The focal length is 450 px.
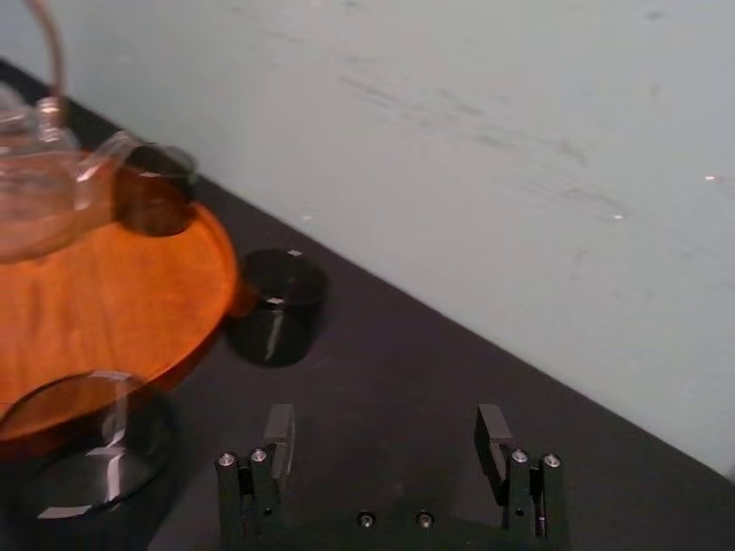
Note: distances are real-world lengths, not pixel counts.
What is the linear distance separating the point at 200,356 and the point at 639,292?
352 mm

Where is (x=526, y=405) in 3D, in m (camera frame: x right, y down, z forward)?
(0.131, 0.104, 0.378)

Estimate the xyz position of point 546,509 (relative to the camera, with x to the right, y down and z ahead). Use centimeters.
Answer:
(5.4, 7.0, 13.9)

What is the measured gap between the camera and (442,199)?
0.425 m

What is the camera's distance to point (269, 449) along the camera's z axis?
6.05 inches

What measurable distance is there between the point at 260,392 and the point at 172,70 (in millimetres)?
407

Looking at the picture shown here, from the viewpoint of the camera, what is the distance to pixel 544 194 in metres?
0.385

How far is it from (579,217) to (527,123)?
0.090 m

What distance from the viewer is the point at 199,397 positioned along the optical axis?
0.280m

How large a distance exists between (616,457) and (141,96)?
0.629 m

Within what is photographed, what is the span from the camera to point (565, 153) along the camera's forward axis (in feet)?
1.205

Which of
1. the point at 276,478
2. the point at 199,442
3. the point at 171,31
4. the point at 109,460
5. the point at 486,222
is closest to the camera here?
the point at 276,478

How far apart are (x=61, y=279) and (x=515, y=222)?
0.362 m

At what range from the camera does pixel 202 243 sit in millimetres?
406

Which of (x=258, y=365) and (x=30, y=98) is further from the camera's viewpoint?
(x=30, y=98)

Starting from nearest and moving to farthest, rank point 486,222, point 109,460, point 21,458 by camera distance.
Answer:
point 21,458 → point 109,460 → point 486,222

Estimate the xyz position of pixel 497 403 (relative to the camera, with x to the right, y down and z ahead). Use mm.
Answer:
(104, 99, 369)

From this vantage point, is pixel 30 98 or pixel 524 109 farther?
pixel 30 98

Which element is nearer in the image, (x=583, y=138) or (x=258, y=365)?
(x=258, y=365)

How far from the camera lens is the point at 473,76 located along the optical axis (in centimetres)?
37.6

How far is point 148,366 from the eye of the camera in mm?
280

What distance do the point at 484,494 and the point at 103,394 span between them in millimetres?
230

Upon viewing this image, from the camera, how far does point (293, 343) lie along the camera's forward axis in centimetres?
30.9
